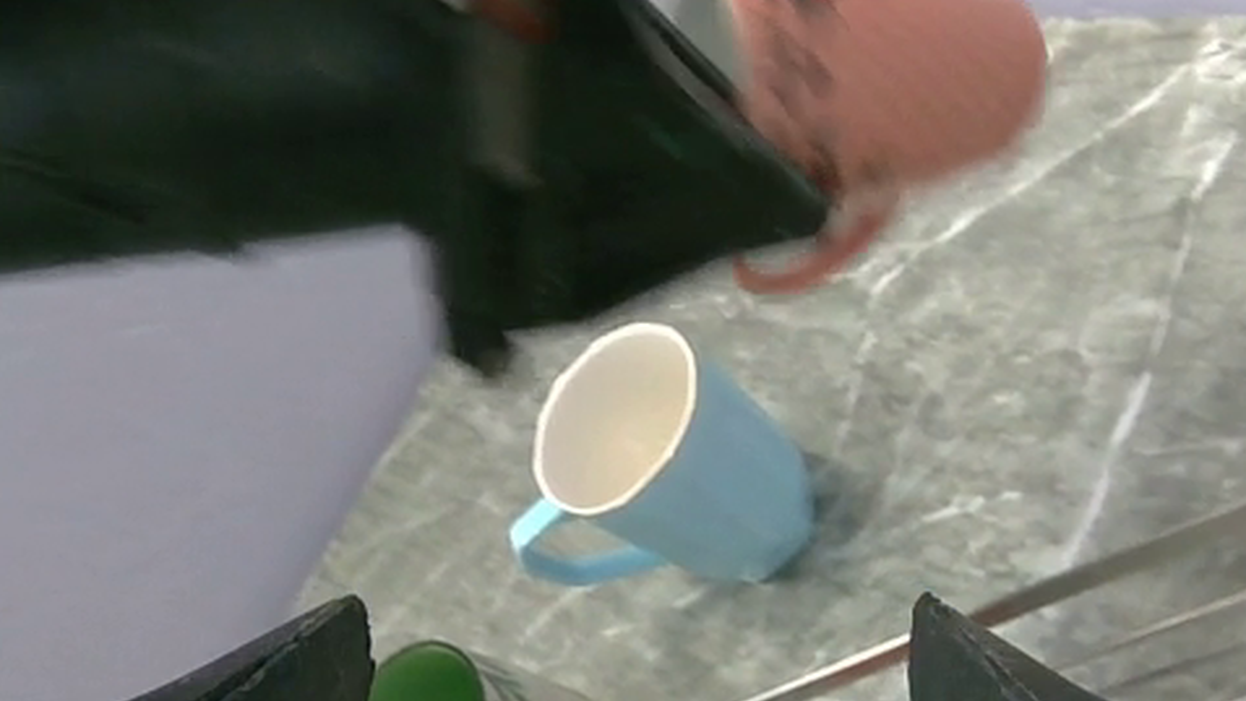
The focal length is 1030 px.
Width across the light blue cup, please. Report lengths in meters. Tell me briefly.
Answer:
Probably around 0.110 meters.
